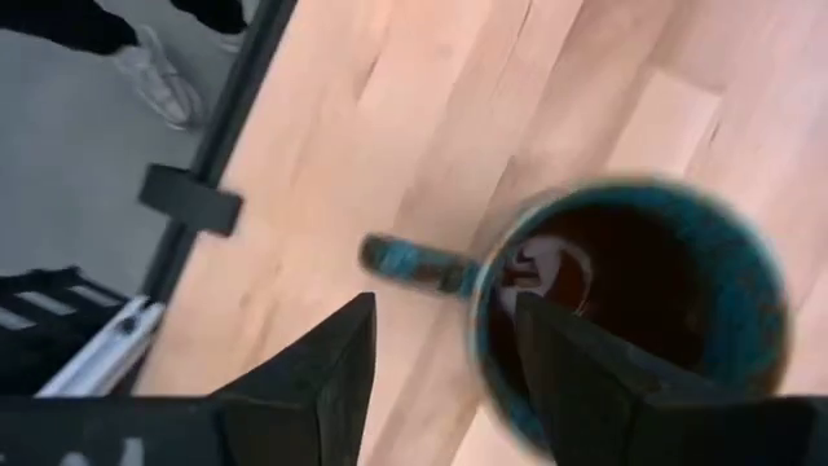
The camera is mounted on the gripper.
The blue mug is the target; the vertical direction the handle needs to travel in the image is down.
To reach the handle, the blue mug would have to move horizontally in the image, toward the left.
